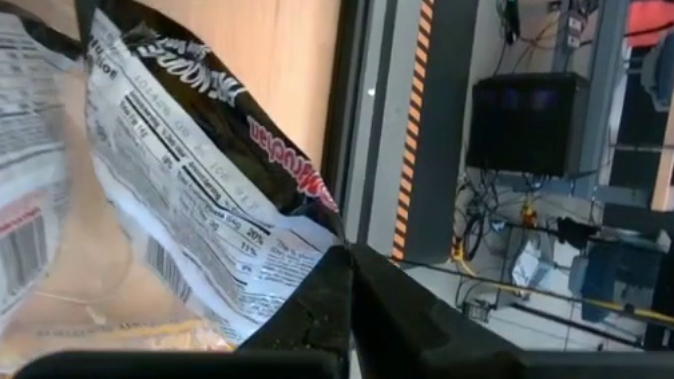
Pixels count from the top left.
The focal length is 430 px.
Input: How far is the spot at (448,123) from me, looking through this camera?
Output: approximately 2.13 m
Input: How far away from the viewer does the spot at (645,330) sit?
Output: approximately 2.28 m
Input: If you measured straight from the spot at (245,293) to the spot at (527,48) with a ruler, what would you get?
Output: approximately 2.77 m
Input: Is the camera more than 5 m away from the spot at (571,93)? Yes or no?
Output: no
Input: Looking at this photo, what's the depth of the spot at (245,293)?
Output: approximately 0.12 m
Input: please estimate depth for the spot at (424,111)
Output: approximately 1.96 m
